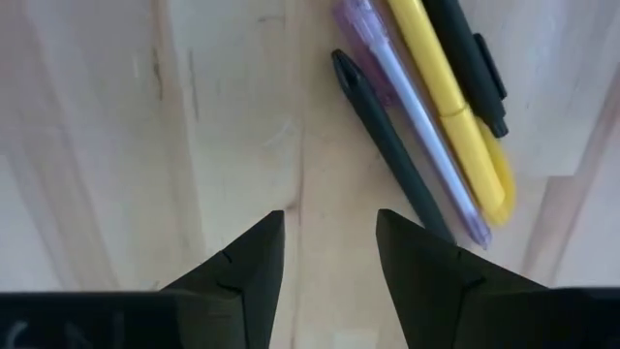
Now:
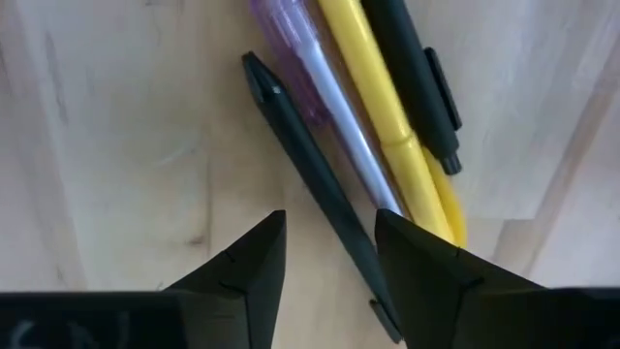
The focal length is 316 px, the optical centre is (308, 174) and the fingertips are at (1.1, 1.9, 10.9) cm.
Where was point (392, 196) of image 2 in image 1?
[449, 160]
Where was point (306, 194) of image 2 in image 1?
[381, 161]
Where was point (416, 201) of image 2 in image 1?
[471, 160]
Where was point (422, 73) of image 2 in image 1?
[473, 54]
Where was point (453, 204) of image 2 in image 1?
[503, 162]
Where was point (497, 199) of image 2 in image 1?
[541, 158]
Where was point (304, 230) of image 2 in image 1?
[378, 191]
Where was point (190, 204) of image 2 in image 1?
[286, 176]
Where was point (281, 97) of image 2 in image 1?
[363, 83]
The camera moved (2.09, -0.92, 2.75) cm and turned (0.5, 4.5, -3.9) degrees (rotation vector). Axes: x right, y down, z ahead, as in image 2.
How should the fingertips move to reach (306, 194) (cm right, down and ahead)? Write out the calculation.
Same point in image 1: (381, 161)
Lens distortion: small
Corrected for the turn = (381, 161) rotated by (-0.5, -4.5, 3.9) degrees = (356, 168)
Parallax in x = 356 - 306 = 50 px
Pixels from centre = 356 - 308 = 48 px
Depth = (focal length * move right - pixels from centre * move ahead) / parallax = (316 * 2.09 - 48 * 2.75) / 50 = (660.44 - 132) / 50 = 528.44 / 50 = 10.6 cm
Right of the camera = (x - centre x) * depth / focal length = (306 - 308) * 10.6 / 316 = -0.1 cm
Down from the camera = (y - centre y) * depth / focal length = (194 - 174) * 10.6 / 316 = 0.7 cm
From the fingertips = (right, down, depth) - fingertips = (-0.1, 0.7, 10.6) - (1.1, 1.9, 10.9) = (-1.2, -1.2, -0.3) cm
If I closed now, would that point be between the fingertips? maybe
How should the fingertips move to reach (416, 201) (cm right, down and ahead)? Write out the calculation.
Same point in image 1: (471, 160)
Lens distortion: small
Corrected for the turn = (471, 160) rotated by (-0.5, -4.5, 3.9) degrees = (441, 173)
Parallax in y = 173 - 201 = -28 px
Pixels from centre = 173 - 174 = -1 px
Depth = (focal length * move down - pixels from centre * move ahead) / parallax = (316 * (-0.92) - (-1) * 2.75) / (-28) = (-290.72 - (-2.75)) / (-28) = -287.97 / (-28) = 10.3 cm
Right of the camera = (x - centre x) * depth / focal length = (416 - 308) * 10.3 / 316 = 3.5 cm
Down from the camera = (y - centre y) * depth / focal length = (201 - 174) * 10.3 / 316 = 0.9 cm
From the fingertips = (right, down, depth) - fingertips = (3.5, 0.9, 10.3) - (1.1, 1.9, 10.9) = (2.4, -1.0, -0.6) cm
If I closed now, would that point be between the fingertips? maybe
